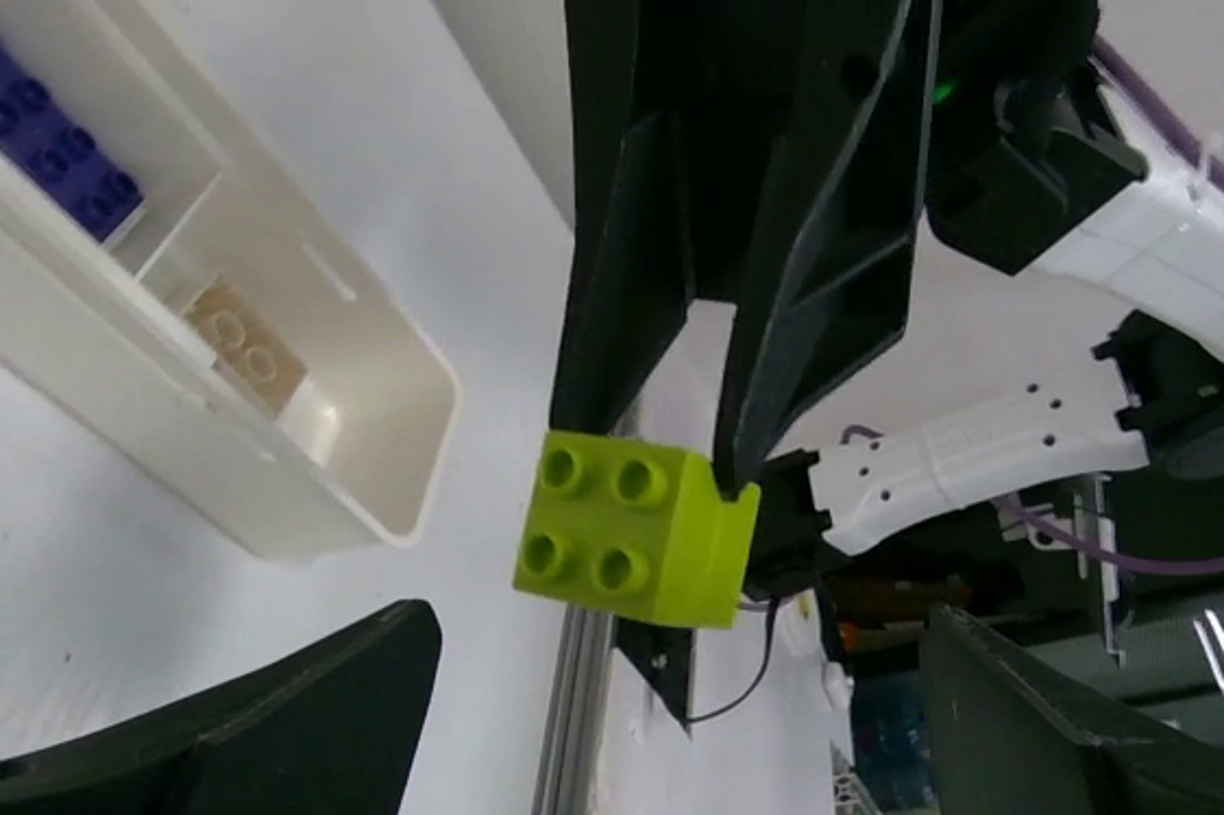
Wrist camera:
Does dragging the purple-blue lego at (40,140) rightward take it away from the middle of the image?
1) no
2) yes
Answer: 1
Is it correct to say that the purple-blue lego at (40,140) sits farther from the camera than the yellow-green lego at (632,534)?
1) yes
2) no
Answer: 1
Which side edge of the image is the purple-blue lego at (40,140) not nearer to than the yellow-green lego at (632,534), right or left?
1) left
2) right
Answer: 2
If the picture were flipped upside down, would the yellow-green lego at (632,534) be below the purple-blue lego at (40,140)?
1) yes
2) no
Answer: 2
